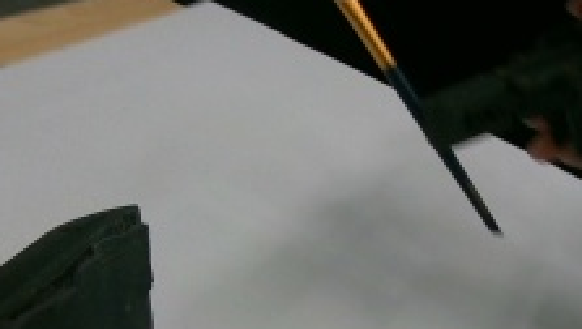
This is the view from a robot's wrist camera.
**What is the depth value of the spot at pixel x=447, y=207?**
~44.7 centimeters

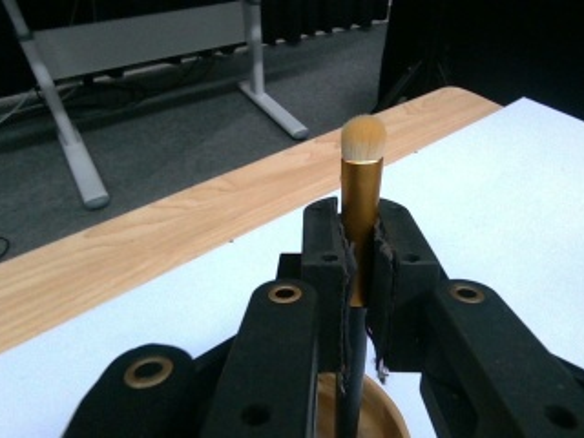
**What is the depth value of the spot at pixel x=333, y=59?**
~206.1 centimeters

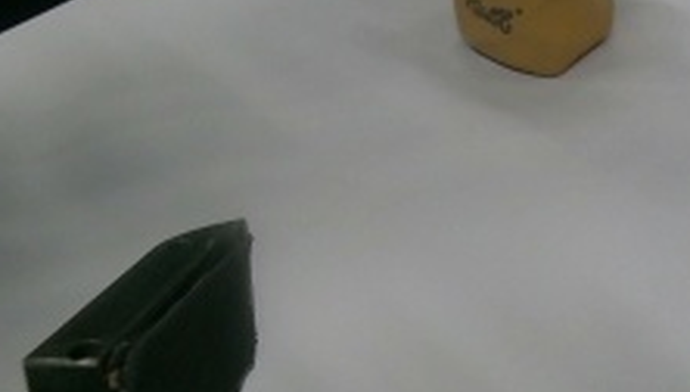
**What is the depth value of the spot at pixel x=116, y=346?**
~6.7 centimeters

